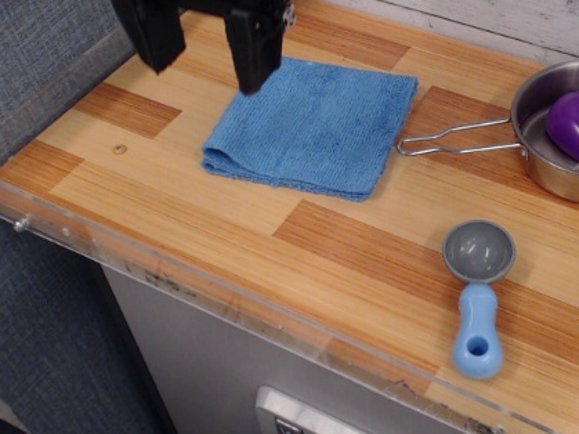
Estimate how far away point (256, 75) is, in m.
0.40
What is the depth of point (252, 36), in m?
0.38
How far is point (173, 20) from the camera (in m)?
0.43
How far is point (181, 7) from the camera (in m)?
0.40
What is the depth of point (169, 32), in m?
0.43
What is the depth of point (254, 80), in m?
0.40
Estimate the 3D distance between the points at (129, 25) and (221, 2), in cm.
5.6
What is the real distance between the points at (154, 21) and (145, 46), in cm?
1.3
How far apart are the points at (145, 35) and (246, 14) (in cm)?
7.0
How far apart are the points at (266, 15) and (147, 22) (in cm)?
7.2
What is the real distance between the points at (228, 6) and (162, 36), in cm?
5.9
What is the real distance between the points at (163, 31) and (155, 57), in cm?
1.4
